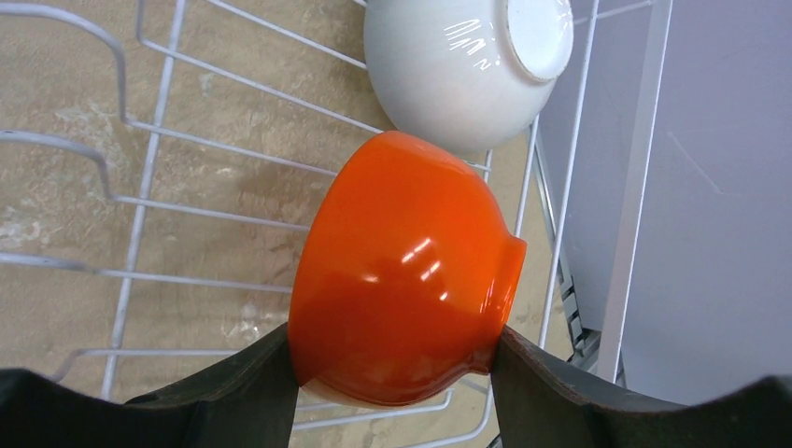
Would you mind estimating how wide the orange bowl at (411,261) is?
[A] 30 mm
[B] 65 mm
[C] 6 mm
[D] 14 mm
B
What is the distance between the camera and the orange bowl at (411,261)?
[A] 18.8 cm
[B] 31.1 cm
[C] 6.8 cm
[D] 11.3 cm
D
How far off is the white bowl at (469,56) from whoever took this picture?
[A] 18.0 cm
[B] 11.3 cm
A
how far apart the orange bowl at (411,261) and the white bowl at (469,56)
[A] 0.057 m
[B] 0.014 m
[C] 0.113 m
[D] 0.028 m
C
